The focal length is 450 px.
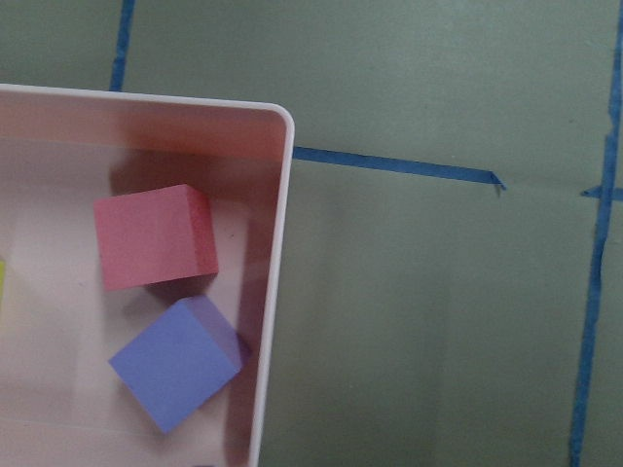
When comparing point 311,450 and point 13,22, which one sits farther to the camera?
point 13,22

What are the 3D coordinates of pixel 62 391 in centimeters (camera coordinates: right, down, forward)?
(-19.4, 12.4, 34.8)

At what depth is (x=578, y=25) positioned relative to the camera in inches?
14.16

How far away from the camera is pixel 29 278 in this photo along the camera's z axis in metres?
0.354

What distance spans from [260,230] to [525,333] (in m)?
0.220

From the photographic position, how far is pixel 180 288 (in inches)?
13.85

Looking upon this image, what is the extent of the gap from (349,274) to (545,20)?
258mm

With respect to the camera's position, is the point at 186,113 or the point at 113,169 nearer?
the point at 186,113

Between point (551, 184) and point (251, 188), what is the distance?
23.5 centimetres

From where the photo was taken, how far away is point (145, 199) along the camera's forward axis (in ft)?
0.970

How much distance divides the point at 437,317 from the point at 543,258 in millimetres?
95

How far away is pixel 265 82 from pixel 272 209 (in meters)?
0.104

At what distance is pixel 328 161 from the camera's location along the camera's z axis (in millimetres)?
358

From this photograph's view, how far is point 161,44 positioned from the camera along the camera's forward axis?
36.6 centimetres

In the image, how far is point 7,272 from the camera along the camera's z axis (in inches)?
13.97

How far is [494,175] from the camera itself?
0.354 metres

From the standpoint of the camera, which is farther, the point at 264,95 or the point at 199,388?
the point at 264,95

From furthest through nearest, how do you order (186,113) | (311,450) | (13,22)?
(13,22) → (311,450) → (186,113)

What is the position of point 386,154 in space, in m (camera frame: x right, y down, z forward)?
(0.059, -0.062, 0.357)

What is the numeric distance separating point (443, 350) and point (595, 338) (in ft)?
0.384

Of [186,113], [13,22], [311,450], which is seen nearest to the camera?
[186,113]

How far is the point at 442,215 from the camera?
35.3cm

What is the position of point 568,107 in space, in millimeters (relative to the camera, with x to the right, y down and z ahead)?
(202, -99, 356)
